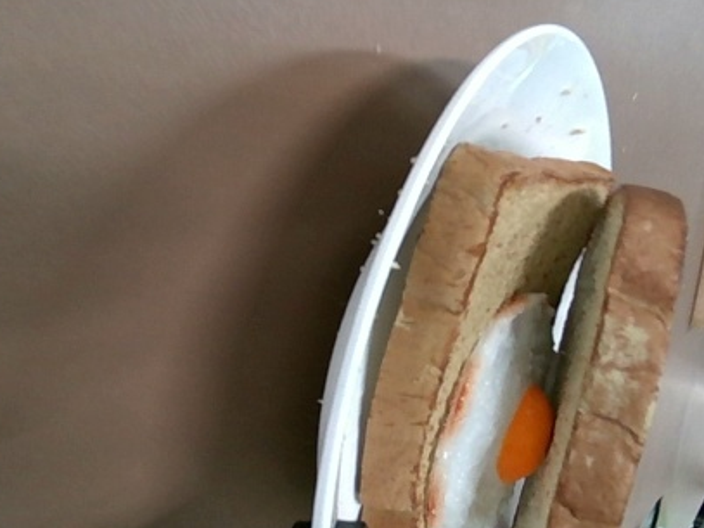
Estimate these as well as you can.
depth reading for point (x=63, y=485) = 13.6 centimeters
point (x=524, y=73) camera distance = 19.1 centimeters
which farther point (x=144, y=516) or point (x=305, y=482) = point (x=305, y=482)
measured depth of point (x=232, y=71) = 15.2 centimeters
depth to point (x=481, y=497) = 19.8 centimeters
distance from camera to point (x=227, y=340) = 16.5 centimeters
